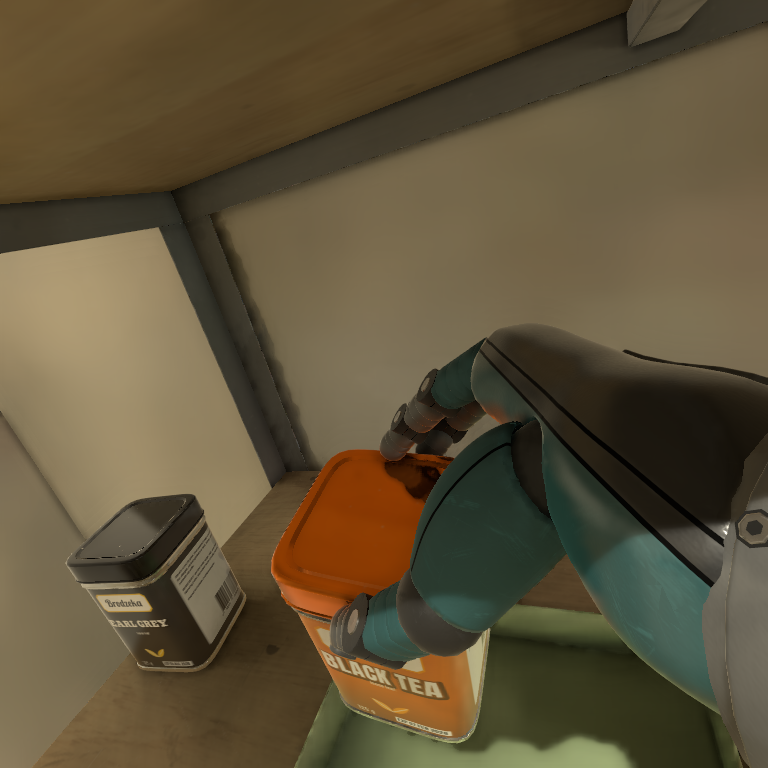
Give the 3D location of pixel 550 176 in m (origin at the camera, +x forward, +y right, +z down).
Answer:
(0.357, 0.137, -0.171)

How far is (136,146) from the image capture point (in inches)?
10.88

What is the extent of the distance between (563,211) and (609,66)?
0.099 metres

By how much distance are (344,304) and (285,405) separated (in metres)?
0.170

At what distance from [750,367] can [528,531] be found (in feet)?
1.331

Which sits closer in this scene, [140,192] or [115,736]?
[115,736]

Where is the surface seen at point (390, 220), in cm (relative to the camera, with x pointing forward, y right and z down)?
(41.6, 0.6, -15.7)

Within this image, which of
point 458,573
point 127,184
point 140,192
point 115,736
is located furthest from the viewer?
point 140,192

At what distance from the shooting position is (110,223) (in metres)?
0.399

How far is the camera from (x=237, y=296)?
499 millimetres

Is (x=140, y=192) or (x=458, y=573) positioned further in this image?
(x=140, y=192)

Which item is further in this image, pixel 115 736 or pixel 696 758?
pixel 115 736

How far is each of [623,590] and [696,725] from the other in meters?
0.258

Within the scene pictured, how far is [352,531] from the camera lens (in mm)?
178

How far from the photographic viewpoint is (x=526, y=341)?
0.111 meters

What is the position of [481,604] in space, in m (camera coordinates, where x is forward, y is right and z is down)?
(0.092, 0.021, 0.047)

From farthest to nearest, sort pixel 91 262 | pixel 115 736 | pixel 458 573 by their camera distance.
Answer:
pixel 91 262 → pixel 115 736 → pixel 458 573

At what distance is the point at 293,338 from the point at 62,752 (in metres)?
0.397

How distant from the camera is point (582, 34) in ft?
0.991

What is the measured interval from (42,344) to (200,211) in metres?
0.418

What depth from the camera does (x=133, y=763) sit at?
0.947ft

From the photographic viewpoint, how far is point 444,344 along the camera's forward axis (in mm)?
453

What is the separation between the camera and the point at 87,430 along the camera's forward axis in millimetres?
739
